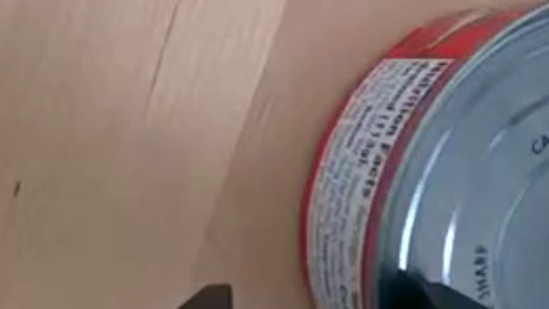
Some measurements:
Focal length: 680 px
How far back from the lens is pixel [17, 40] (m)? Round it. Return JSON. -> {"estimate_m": 0.10}
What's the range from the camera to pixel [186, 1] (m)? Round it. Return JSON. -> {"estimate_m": 0.11}
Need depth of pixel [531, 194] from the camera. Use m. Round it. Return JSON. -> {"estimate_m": 0.11}
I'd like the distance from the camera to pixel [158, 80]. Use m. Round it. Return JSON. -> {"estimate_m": 0.11}
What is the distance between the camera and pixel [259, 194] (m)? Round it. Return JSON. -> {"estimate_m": 0.12}
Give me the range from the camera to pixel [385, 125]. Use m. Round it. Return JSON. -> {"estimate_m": 0.11}
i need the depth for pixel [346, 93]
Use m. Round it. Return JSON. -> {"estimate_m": 0.12}
